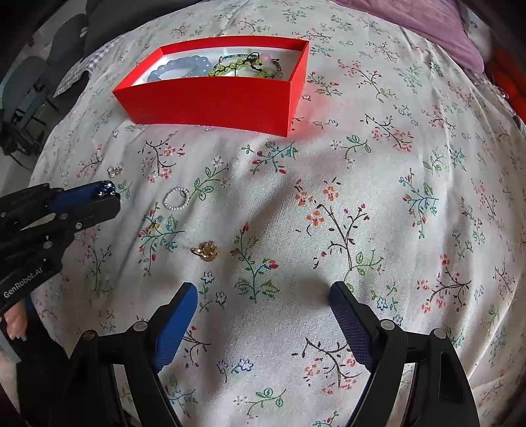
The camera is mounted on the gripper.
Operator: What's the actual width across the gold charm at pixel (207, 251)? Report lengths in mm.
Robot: 15 mm.
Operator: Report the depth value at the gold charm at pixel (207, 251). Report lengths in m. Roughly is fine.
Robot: 0.14 m.
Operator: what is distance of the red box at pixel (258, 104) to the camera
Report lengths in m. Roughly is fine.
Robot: 0.13 m.
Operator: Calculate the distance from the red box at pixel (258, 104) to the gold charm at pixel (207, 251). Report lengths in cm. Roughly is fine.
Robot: 11 cm.
